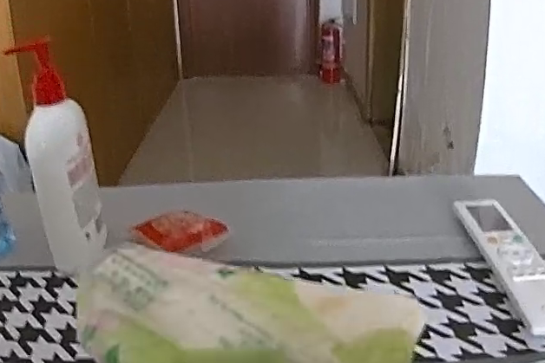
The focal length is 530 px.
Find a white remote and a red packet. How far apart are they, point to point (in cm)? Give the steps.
White remote: pixel (516, 262), depth ≈ 38.6 cm
Red packet: pixel (182, 232), depth ≈ 44.4 cm
Gap in the image plane ≈ 27.1 cm
Depth gap = 44.4 - 38.6 = 5.8 cm
Total distance = √(gap in the image plane² + depth gap²) = √(27.1² + 5.8²) = 27.7 cm
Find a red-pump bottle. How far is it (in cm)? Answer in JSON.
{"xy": [65, 180], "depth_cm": 40.2}
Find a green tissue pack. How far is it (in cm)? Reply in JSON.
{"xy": [243, 362], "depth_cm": 9.5}
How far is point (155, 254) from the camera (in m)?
0.123
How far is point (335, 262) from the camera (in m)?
0.439
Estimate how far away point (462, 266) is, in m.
0.421
